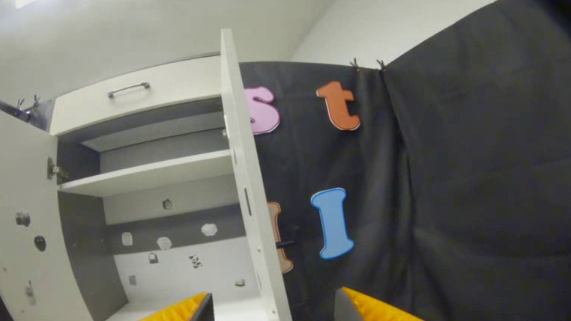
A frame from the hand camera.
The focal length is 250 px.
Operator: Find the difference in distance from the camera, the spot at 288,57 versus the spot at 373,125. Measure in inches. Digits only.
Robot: 65.6
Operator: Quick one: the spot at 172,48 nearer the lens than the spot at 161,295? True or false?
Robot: false
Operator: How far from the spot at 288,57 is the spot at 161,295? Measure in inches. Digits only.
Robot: 116.7
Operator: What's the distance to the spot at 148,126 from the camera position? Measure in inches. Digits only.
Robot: 23.9
